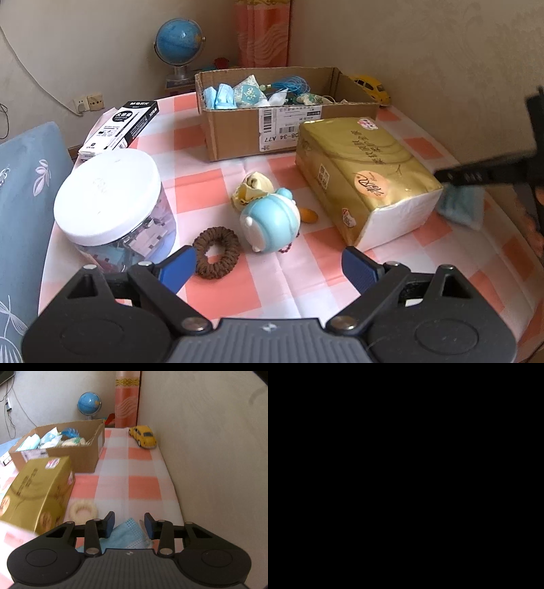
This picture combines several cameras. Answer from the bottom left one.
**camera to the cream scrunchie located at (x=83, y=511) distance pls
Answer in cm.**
Estimated at 17.1 centimetres.

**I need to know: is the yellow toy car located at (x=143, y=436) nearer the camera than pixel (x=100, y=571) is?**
No

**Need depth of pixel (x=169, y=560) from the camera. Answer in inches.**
It's 1.9 inches away.

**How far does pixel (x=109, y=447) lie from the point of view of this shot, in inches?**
12.3 inches, roughly.

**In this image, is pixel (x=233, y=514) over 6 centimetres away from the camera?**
Yes

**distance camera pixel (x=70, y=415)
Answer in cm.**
Close to 100.5 centimetres.

